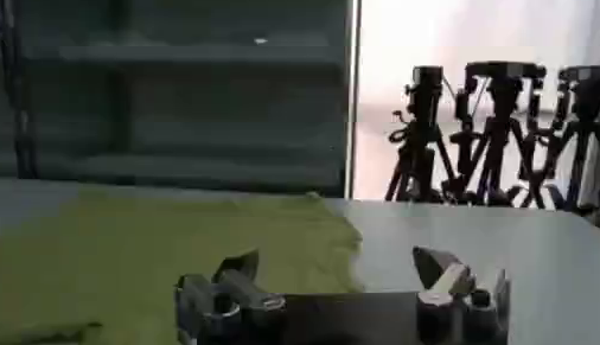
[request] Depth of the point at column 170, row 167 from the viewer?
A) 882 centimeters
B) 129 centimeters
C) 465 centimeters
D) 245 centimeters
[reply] B
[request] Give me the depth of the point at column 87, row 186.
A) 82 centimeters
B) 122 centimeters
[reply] A
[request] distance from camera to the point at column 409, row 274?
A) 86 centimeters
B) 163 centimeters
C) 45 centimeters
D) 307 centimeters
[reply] C
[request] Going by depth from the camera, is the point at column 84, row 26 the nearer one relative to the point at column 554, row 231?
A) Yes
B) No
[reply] B
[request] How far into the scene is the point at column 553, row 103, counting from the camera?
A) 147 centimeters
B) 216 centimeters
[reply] A
